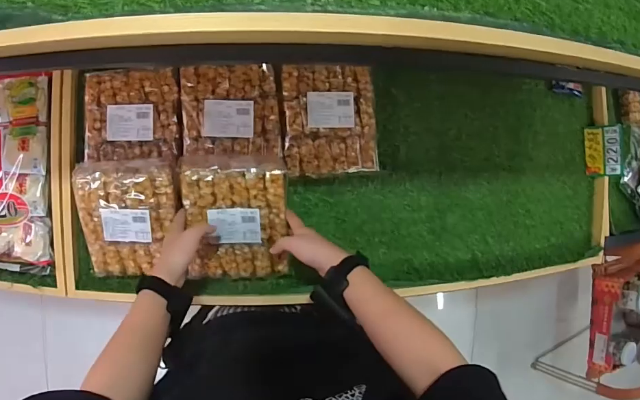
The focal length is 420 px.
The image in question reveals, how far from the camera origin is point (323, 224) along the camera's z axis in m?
0.77

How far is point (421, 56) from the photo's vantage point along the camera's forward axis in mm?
756

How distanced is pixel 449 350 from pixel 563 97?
28.43 inches

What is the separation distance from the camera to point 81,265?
0.67m

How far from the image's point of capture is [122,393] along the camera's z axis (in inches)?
13.79

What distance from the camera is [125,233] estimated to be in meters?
0.62

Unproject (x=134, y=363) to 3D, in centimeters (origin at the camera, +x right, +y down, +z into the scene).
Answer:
(-17.9, 17.4, 37.8)

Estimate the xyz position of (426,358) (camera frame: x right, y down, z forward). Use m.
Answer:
(0.113, 0.158, 0.393)

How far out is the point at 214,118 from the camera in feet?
2.11

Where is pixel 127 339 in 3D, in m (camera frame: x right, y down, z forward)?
(-0.192, 0.151, 0.388)

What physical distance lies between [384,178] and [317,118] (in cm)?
18.9

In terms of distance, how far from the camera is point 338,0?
0.36m

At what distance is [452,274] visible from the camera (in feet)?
2.61

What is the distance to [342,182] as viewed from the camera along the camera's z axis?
778 millimetres
